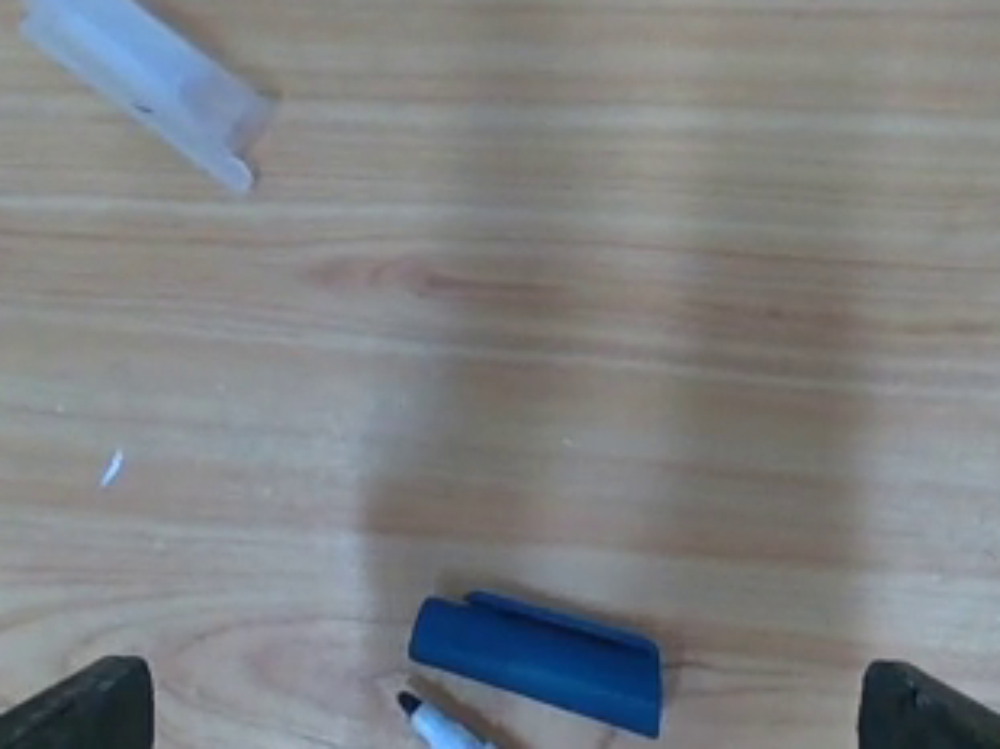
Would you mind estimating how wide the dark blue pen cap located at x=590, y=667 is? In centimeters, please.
It measures about 1.4 cm.
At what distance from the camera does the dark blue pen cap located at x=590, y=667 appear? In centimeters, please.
Its depth is about 19.7 cm.
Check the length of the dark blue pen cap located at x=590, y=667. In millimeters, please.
Somewhere around 40 mm.
